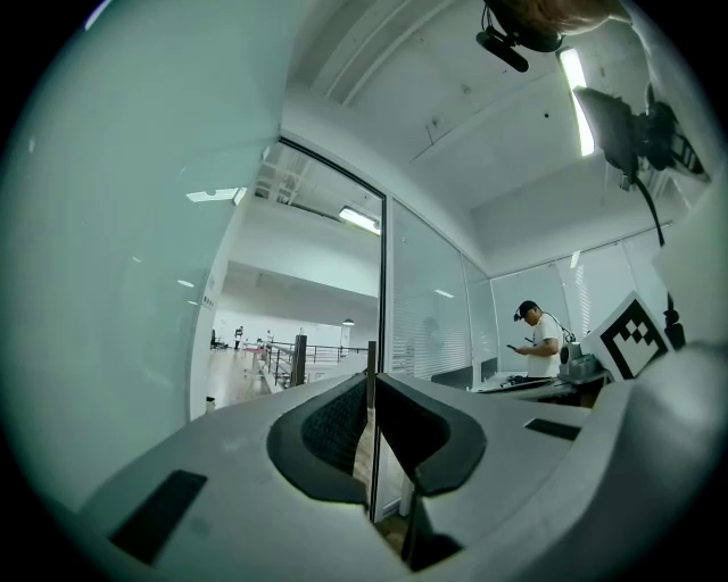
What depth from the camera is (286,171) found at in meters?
1.976

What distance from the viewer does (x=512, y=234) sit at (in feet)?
7.961

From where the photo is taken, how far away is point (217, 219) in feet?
1.836

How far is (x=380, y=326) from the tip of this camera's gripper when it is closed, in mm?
911

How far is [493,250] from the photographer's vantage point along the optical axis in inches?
106.87

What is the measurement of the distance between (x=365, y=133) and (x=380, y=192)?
0.813 metres

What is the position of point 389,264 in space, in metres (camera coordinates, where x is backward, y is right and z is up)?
(-1.128, 0.143, 0.173)

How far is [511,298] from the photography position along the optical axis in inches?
93.70

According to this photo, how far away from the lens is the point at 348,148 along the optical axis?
1.161m

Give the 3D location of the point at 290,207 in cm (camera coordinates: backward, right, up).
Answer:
(-266.1, -133.6, 143.4)

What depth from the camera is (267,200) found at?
2435 mm

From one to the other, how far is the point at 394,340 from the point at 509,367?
2.541 meters

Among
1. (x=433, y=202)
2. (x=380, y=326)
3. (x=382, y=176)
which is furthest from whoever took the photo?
(x=433, y=202)

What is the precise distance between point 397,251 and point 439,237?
0.802m

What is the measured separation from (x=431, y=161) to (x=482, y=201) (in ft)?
4.666

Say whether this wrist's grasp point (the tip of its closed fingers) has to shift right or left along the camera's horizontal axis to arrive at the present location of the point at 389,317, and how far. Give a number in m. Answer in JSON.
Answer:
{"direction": "right", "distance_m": 0.121}

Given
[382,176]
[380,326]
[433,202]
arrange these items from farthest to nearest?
[433,202] → [382,176] → [380,326]

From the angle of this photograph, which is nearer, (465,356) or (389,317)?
(389,317)

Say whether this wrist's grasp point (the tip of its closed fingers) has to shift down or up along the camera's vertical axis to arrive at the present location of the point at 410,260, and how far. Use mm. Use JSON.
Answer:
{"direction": "up", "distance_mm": 280}

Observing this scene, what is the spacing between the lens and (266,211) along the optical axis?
2401mm

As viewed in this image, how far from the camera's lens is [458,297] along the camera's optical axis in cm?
170.3

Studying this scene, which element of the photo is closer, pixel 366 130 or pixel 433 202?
pixel 366 130

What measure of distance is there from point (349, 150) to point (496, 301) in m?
3.063

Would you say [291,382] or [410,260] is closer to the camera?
[410,260]

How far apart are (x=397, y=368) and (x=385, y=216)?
3.497 feet

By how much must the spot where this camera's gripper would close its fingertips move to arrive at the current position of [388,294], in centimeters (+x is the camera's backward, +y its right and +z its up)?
(-94.7, 11.8, 2.4)

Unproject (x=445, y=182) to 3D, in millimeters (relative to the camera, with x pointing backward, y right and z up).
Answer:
(-2446, 1279, 1794)
